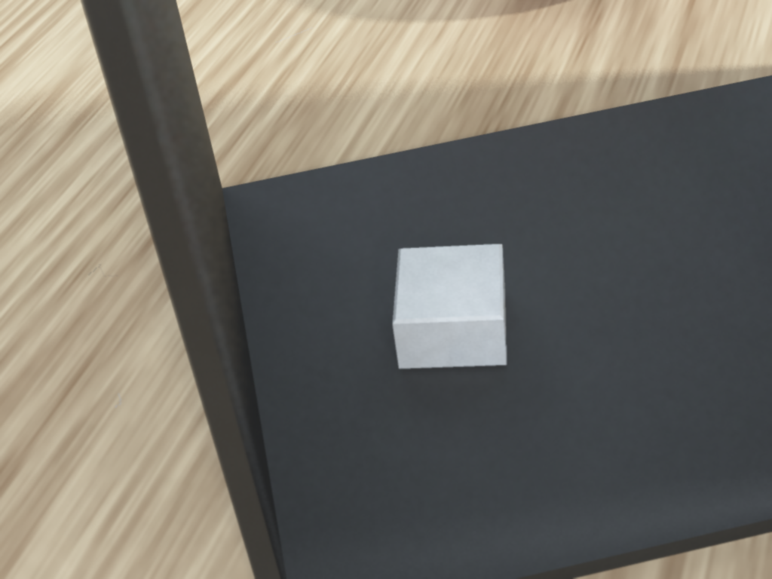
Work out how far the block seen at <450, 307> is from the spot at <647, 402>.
0.055 m

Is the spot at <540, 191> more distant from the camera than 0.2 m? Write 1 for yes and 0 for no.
1

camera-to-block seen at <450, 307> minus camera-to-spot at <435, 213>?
-0.059 m

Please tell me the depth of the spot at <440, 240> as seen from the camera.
0.366 m

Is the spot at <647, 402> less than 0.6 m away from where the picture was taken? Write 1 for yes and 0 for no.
1

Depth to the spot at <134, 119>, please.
0.182 m

